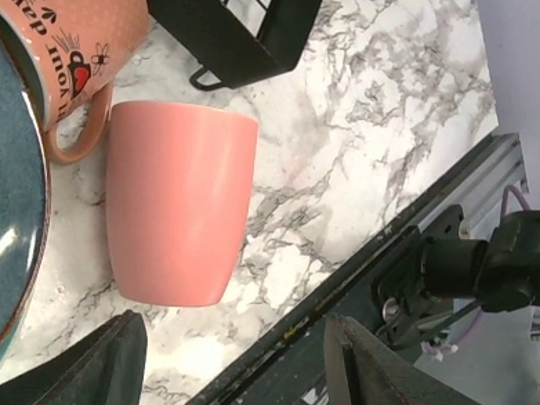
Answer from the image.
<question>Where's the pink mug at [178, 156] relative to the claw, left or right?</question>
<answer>left</answer>
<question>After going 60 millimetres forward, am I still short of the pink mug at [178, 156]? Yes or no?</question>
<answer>yes</answer>
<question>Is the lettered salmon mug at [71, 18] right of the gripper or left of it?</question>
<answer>left</answer>
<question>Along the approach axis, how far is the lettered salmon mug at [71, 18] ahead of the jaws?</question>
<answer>about 149 millimetres</answer>
